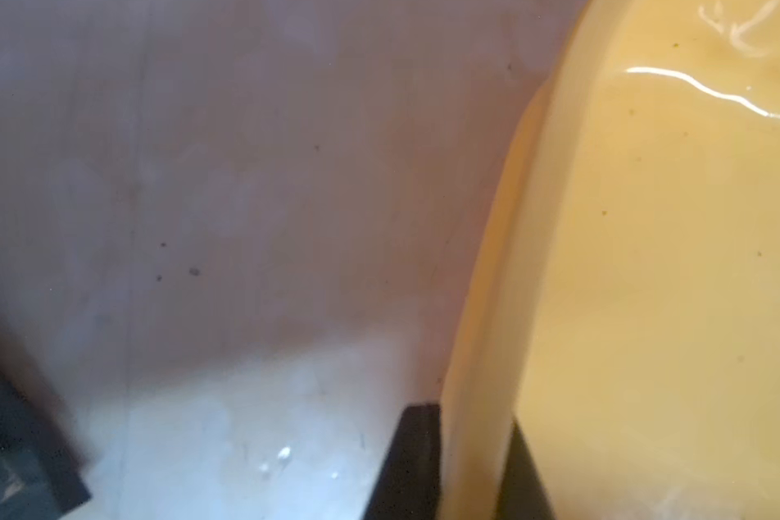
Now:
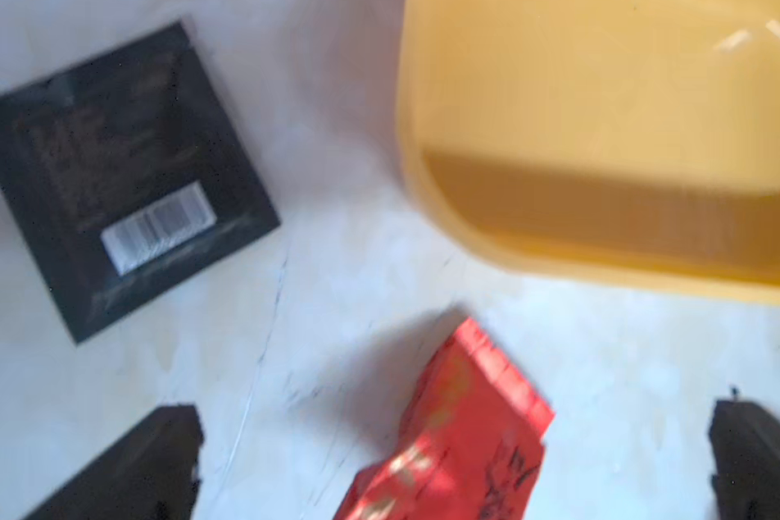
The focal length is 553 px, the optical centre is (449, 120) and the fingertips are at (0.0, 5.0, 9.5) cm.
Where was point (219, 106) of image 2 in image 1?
out of view
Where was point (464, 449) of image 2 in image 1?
out of view
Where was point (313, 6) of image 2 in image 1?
[133, 22]
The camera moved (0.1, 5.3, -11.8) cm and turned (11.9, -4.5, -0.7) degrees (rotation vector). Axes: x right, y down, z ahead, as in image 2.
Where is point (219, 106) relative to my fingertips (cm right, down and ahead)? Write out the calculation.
Match in image 1: out of view, so can't triangulate
Estimated depth ≈ 22.1 cm
Right of the camera = (x - centre x) * depth / focal length = (219 - 449) * 22.1 / 553 = -9.2 cm
Down from the camera = (y - centre y) * depth / focal length = (106 - 120) * 22.1 / 553 = -0.6 cm
Offset = (right, down, depth) - fingertips = (-9.2, -0.6, 22.1) - (0.0, 5.0, 9.5) = (-9.2, -5.6, 12.6) cm
Between the fingers? no
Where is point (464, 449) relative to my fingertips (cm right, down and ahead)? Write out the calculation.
Match in image 1: out of view, so can't triangulate
Estimated depth ≈ 19.2 cm
Right of the camera ≈ 0.5 cm
Down from the camera ≈ 10.7 cm
Offset = (right, down, depth) - fingertips = (0.5, 10.7, 19.2) - (0.0, 5.0, 9.5) = (0.5, 5.7, 9.7) cm
Between the fingers? no
